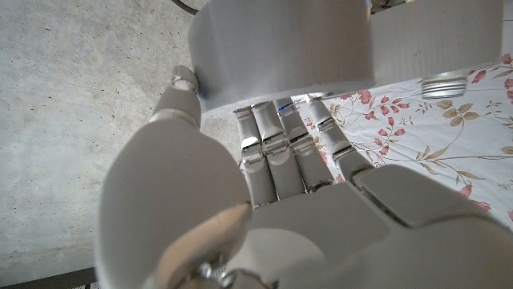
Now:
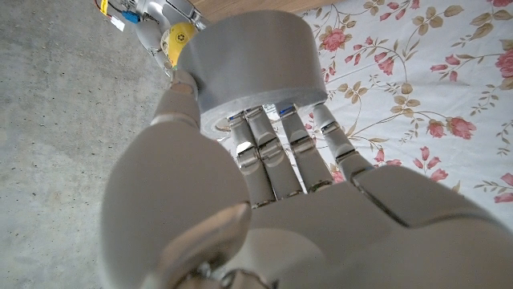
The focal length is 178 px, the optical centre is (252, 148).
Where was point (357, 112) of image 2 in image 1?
[453, 137]
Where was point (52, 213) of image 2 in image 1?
[123, 136]
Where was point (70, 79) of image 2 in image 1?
[157, 18]
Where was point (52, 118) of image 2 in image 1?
[137, 52]
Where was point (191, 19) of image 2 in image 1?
out of view
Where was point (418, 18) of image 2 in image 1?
out of view
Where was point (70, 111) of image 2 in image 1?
[151, 49]
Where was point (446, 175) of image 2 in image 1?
out of view
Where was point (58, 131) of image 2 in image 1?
[139, 65]
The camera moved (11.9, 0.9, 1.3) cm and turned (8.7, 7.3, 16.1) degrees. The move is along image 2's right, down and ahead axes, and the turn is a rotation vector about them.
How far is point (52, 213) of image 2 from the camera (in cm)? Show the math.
Same point in image 1: (123, 136)
Lens distortion: small, but non-square pixels can throw off triangulation
Estimated depth ≈ 65.4 cm
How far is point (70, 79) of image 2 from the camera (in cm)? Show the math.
Same point in image 1: (157, 18)
Lens distortion: small, but non-square pixels can throw off triangulation
Estimated depth ≈ 61.1 cm
